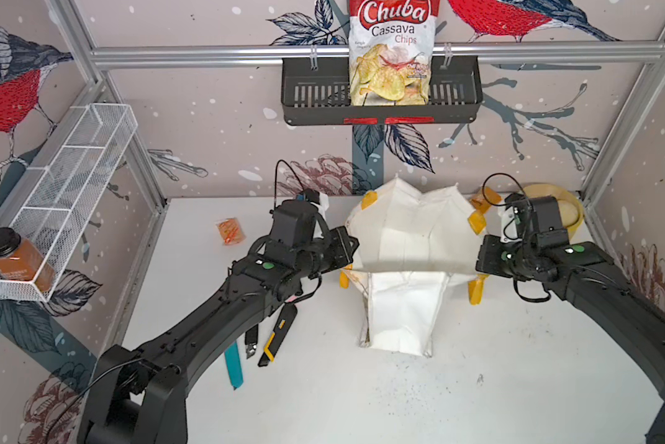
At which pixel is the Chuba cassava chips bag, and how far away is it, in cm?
(390, 16), 86.6 cm
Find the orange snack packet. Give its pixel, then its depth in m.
(231, 232), 1.134 m
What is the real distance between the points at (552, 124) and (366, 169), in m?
0.49
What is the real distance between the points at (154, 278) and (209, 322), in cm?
62.8
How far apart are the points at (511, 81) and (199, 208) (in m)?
0.86
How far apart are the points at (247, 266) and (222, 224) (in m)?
0.56
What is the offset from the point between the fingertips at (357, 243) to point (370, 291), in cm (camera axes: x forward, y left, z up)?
-7.3, -2.0, -8.2
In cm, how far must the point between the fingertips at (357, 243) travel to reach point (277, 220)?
23.6
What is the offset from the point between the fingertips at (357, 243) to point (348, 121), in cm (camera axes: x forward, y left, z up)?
5.8, 1.9, 24.5
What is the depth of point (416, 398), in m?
0.88
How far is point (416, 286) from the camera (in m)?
0.79
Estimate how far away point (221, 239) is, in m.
1.14
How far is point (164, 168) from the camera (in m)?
1.21
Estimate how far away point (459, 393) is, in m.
0.89
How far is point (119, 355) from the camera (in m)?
0.46
